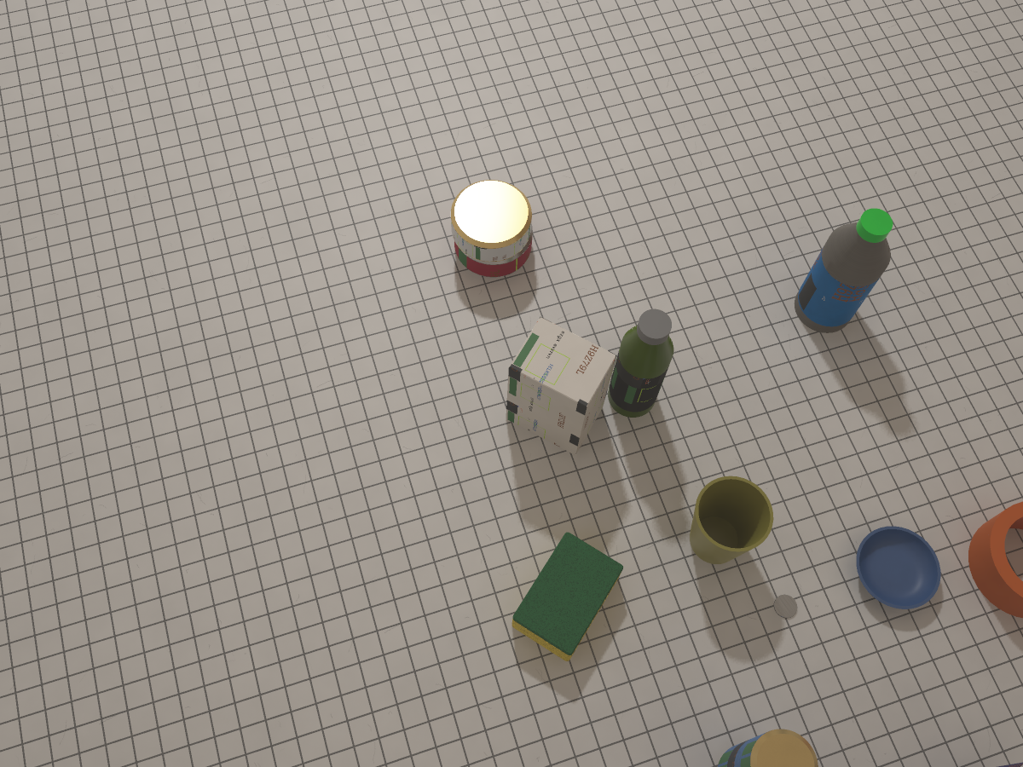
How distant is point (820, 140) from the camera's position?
3.996 ft

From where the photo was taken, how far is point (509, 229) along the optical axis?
1073mm

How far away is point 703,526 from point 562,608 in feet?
0.564

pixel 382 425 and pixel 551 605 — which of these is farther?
pixel 382 425

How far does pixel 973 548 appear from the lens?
3.299ft

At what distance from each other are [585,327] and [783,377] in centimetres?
21.5

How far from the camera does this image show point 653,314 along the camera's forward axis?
36.79 inches

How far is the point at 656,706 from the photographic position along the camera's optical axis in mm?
949

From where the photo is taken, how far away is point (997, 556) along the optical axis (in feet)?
3.170

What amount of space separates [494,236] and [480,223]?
0.85 inches

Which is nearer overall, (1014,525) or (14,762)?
(14,762)

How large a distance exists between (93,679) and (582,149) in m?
0.757

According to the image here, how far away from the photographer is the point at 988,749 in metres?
0.941

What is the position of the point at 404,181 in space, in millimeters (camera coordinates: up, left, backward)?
(230, 121, -1179)

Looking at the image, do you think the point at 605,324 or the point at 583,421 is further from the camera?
the point at 605,324

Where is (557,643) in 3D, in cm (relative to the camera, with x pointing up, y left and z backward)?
(-23.4, -4.2, -93.2)

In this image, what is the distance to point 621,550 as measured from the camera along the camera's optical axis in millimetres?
1009
